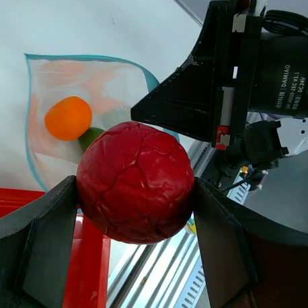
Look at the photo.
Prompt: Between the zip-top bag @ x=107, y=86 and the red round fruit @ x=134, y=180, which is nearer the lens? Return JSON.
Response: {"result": "red round fruit"}

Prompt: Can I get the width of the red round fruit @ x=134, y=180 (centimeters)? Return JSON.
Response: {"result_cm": 6.0}

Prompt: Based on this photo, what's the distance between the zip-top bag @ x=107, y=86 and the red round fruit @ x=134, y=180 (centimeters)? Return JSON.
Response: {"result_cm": 41.7}

